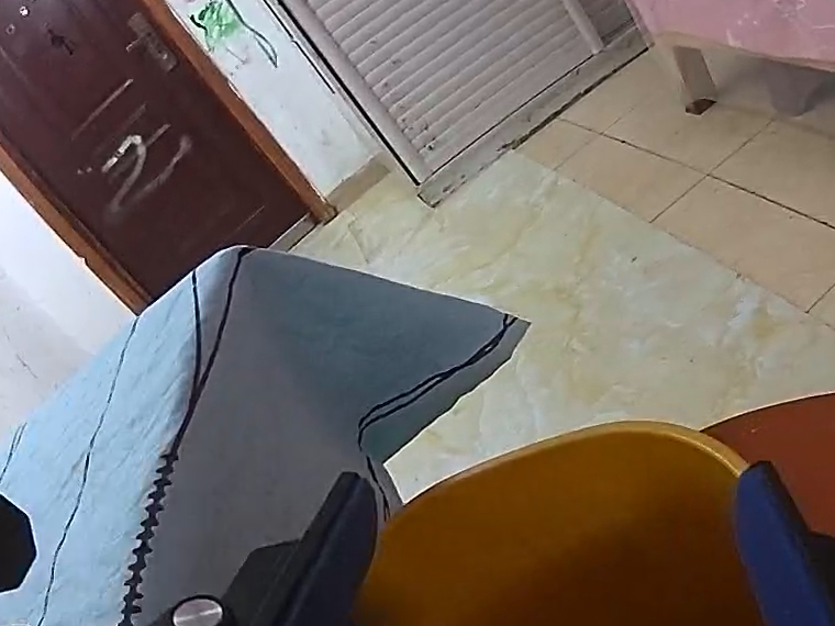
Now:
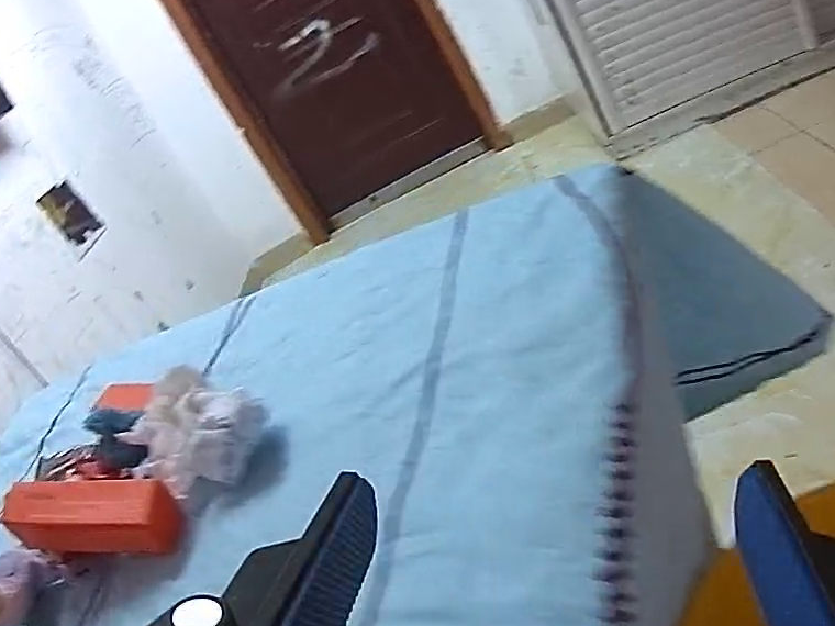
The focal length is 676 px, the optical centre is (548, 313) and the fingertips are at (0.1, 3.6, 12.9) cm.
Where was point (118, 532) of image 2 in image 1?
out of view
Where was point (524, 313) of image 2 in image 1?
[140, 394]
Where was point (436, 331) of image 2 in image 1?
[99, 421]
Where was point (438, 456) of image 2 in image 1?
[80, 518]
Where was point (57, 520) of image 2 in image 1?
out of view
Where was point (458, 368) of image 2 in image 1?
[101, 448]
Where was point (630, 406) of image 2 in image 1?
[171, 455]
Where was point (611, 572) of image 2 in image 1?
[132, 584]
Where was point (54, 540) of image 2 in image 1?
out of view
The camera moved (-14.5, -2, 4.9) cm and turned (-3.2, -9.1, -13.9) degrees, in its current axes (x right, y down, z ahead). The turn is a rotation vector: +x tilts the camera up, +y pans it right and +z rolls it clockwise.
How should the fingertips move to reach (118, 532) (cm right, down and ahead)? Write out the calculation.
Same point in image 1: out of view, so can't triangulate
Depth ≈ 23.0 cm
Right of the camera ≈ -18.0 cm
Down from the camera ≈ 9.2 cm
From the fingertips = (right, down, depth) - fingertips = (-18.0, 9.2, 23.0) - (0.1, 3.6, 12.9) = (-18.1, 5.6, 10.1) cm
If I closed now, would that point be between the fingertips? no
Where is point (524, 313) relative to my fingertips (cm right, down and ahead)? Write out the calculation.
Same point in image 1: (140, 394)
Lens distortion: too large to triangulate
Depth ≈ 26.5 cm
Right of the camera = (x - centre x) × depth / focal length = (524 - 548) × 26.5 / 676 = -0.9 cm
Down from the camera = (y - centre y) × depth / focal length = (313 - 313) × 26.5 / 676 = 0.0 cm
From the fingertips = (right, down, depth) - fingertips = (-0.9, 0.0, 26.5) - (0.1, 3.6, 12.9) = (-1.0, -3.6, 13.6) cm
If I closed now, would that point be between the fingertips? no
